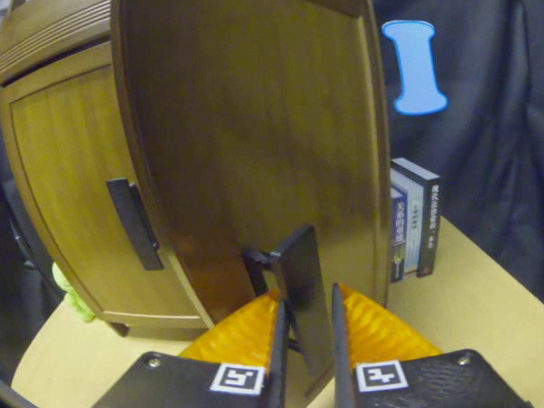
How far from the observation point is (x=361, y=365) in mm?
72

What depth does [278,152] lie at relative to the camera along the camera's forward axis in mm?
156

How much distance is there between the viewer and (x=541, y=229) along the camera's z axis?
2.061 feet

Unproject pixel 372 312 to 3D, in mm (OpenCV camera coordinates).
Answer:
(41, 55, 110)

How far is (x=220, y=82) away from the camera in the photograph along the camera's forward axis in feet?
0.386

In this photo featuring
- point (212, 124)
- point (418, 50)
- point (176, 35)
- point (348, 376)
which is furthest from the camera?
point (418, 50)

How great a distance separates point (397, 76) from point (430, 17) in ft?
0.799

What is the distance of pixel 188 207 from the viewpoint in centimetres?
11.8

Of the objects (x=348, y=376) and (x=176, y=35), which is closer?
(x=348, y=376)

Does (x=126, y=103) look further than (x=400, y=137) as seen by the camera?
No

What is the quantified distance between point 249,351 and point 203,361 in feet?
0.062

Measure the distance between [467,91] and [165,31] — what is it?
845 millimetres

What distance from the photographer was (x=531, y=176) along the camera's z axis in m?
0.642

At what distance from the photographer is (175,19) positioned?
0.087 m

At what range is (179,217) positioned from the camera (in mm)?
115

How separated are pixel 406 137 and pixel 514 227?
1.939 ft

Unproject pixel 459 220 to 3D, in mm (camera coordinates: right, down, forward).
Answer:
(618, 83, 808)
